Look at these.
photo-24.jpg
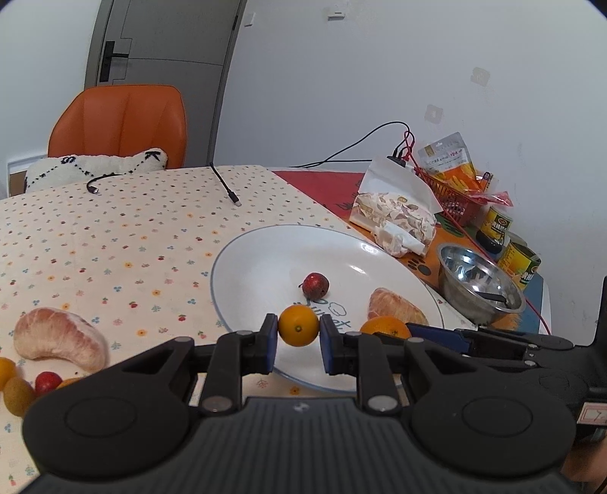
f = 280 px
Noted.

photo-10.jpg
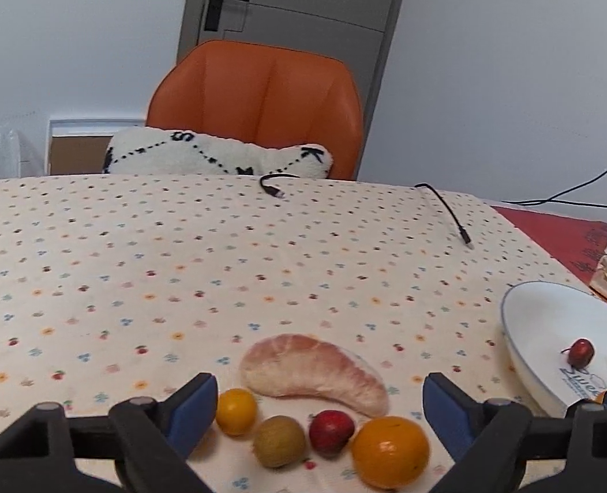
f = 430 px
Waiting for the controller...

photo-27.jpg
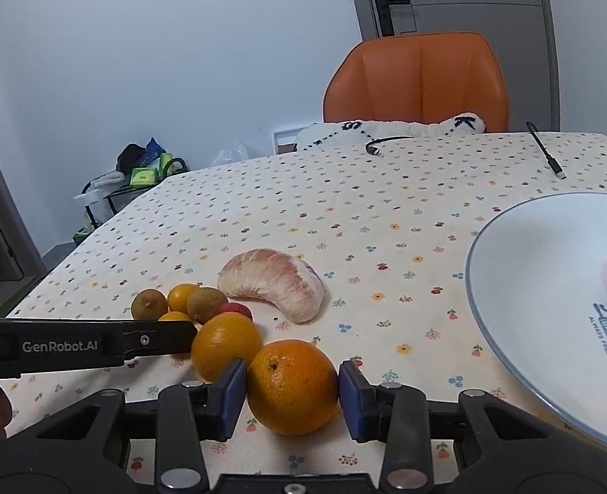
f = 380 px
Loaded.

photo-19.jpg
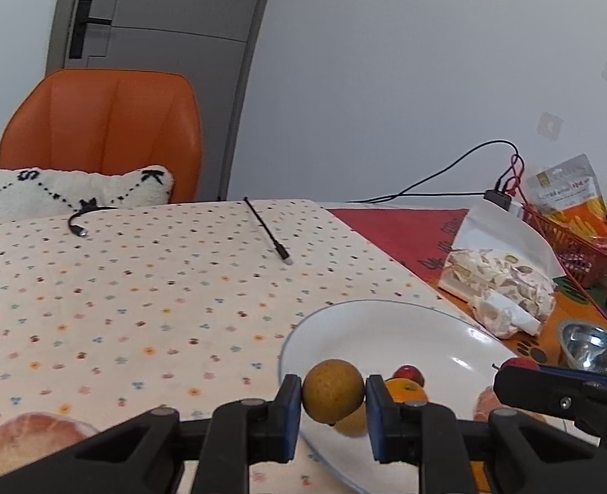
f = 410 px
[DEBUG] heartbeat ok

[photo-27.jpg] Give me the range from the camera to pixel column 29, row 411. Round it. Looks like 19 cm.
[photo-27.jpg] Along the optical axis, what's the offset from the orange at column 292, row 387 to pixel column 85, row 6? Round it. 142 cm more distance.
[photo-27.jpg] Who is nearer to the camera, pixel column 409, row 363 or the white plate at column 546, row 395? The white plate at column 546, row 395 sits closer.
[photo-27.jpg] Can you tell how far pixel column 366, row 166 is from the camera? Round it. 45 cm or so.
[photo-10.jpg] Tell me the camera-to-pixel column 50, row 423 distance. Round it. Estimated at 8 cm.
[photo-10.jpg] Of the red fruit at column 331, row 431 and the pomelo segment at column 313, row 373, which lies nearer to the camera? The red fruit is in front.
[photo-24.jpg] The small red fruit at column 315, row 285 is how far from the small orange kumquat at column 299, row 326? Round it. 11 cm
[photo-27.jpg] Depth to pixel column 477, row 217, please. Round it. Looks like 29 cm.
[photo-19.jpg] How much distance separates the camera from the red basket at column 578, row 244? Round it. The depth is 60 cm.
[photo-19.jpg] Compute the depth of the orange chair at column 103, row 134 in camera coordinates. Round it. It's 81 cm away.
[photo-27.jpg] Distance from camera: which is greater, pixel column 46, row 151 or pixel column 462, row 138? Pixel column 46, row 151 is deeper.
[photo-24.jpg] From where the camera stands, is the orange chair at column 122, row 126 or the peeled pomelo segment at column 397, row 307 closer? The peeled pomelo segment is the nearer one.
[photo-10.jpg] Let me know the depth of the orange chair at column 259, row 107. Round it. Roughly 94 cm.
